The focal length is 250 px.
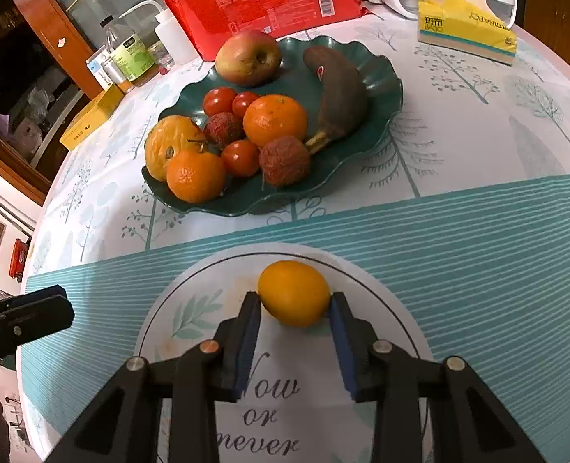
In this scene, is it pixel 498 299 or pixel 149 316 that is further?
pixel 149 316

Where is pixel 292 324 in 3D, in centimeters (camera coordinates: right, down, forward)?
(0.3, 4.5, 11.6)

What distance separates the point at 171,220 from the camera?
195 mm

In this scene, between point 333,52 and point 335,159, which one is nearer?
point 335,159

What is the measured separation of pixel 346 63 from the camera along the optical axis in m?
0.170

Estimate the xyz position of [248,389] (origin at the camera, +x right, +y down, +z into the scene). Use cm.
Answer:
(-2.1, 9.0, 12.3)

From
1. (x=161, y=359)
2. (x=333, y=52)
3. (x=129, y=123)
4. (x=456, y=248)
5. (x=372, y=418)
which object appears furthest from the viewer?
(x=129, y=123)

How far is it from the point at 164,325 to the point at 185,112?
22.1 centimetres

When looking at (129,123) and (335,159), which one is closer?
(335,159)

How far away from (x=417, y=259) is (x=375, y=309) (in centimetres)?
3.7

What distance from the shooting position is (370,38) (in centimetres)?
24.8

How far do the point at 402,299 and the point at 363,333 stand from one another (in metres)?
0.047

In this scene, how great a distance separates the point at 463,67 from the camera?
0.603 feet

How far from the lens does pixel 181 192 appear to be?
0.151 m

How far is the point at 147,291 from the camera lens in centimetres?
17.2

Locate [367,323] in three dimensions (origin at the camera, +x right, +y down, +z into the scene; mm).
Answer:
(33, 38, 93)

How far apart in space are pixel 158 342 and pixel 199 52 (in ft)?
1.369

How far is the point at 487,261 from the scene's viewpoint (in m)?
0.111

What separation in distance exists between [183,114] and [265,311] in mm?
230

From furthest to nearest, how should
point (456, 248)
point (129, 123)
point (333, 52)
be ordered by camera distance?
point (129, 123) → point (333, 52) → point (456, 248)

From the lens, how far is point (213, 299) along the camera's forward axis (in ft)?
0.503

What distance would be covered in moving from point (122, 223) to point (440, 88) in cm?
34.1

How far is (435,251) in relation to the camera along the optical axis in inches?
4.92
